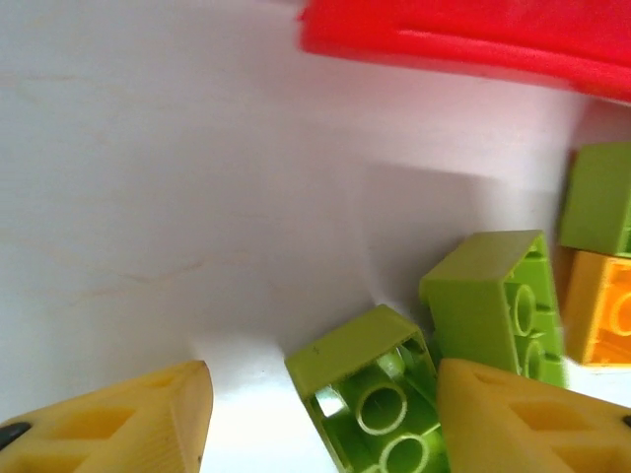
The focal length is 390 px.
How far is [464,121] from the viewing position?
0.111 metres

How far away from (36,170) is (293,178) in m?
0.058

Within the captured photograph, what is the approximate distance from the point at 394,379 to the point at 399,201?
0.156 feet

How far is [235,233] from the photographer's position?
0.098m

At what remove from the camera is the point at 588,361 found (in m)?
0.107

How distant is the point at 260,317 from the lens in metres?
0.103

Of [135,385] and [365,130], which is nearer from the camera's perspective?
[135,385]

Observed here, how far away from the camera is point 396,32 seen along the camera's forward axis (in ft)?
0.223

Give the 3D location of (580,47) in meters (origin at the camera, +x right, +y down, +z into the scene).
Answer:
(0.054, -0.038, 0.078)

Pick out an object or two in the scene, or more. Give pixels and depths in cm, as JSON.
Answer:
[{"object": "upturned green lego", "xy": [369, 394], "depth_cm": 8.6}]

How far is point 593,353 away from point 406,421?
0.061 metres

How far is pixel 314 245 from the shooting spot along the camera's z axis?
104 millimetres

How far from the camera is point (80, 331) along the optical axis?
0.301ft

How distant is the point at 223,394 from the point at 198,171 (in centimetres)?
5.9

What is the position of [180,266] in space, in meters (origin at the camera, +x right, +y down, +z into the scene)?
(-0.033, 0.008, 0.096)

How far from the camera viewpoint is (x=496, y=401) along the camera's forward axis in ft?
0.225

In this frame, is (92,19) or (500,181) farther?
(500,181)
